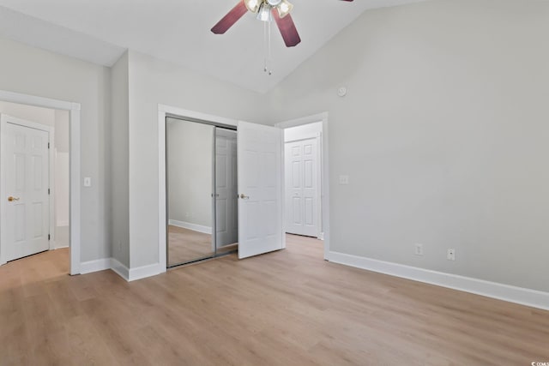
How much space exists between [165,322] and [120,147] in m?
2.29

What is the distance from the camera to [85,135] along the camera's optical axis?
3.45m

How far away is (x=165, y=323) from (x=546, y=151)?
12.2 ft

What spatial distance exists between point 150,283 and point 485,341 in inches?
126

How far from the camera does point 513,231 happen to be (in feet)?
8.46

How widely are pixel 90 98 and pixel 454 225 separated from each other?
15.5ft

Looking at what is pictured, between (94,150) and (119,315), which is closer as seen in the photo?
(119,315)

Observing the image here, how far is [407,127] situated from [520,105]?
100cm

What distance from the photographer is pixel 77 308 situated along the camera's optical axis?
246 cm

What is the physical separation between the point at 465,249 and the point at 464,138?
1.19m

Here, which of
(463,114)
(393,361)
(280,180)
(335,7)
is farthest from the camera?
(280,180)

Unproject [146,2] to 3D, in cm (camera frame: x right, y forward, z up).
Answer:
(-131, 270, 185)

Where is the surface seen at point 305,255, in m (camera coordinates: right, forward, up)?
(0.51, 4.27, -1.17)

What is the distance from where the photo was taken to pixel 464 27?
2.80 m

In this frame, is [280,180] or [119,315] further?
[280,180]

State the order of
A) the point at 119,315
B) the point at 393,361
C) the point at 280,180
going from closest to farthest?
1. the point at 393,361
2. the point at 119,315
3. the point at 280,180

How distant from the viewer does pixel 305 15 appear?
3.37 metres

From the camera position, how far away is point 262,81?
4.52 m

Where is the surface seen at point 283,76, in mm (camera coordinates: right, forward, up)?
(153, 4484, 1811)

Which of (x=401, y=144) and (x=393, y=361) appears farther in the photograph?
(x=401, y=144)

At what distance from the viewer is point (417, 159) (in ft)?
10.2

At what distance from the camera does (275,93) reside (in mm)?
4676

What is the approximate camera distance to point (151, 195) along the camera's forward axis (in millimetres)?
3361
